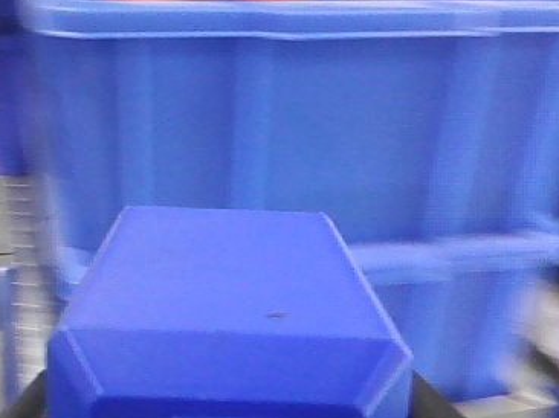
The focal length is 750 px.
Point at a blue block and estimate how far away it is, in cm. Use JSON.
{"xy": [223, 345], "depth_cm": 9.1}
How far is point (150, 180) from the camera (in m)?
0.425
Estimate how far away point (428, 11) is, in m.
0.404
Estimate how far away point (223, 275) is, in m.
0.110
